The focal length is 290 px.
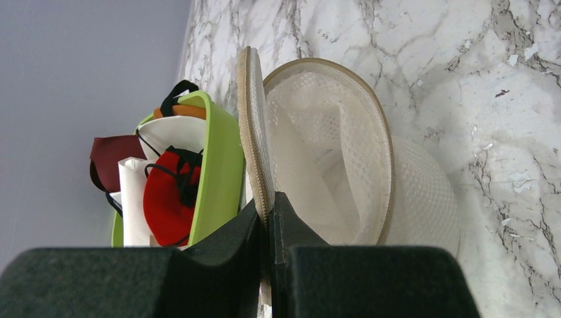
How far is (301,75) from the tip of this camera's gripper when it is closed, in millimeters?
92

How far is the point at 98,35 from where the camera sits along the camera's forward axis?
24.40 inches

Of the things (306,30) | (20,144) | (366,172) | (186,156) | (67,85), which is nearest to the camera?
(366,172)

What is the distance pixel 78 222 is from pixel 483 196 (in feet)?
2.144

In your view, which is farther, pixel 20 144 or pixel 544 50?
pixel 20 144

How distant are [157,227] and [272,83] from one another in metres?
0.247

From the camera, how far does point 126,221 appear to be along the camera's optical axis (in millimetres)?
386

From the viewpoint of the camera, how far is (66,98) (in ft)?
1.855

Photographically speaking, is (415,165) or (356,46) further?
(356,46)

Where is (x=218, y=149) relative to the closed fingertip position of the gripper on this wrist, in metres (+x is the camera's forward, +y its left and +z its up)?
(0.228, 0.078, 0.036)

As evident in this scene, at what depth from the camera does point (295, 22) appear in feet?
1.362

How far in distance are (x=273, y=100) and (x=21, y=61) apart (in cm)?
60.0

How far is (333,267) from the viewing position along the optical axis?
3.2cm

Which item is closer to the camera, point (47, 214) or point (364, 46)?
point (364, 46)

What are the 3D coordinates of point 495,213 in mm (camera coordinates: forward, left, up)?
(201, -150, -36)

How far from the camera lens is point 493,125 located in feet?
0.697

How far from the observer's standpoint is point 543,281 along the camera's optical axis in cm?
17.7

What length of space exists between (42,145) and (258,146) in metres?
0.607

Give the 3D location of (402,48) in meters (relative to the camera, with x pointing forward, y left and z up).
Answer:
(0.280, -0.117, 0.113)

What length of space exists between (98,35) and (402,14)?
63.4cm

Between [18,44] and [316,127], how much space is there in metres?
0.635

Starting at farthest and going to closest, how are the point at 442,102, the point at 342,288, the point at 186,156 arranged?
1. the point at 186,156
2. the point at 442,102
3. the point at 342,288

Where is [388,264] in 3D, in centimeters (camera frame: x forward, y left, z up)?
(3.3, -1.2, -1.2)

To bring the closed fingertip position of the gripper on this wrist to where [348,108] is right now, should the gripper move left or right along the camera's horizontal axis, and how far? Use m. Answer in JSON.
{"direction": "right", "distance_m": 0.052}

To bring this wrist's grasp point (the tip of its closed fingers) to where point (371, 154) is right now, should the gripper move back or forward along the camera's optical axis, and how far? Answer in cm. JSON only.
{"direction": "forward", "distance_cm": 4.5}

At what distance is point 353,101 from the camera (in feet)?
0.640

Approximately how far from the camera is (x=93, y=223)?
57.1 cm
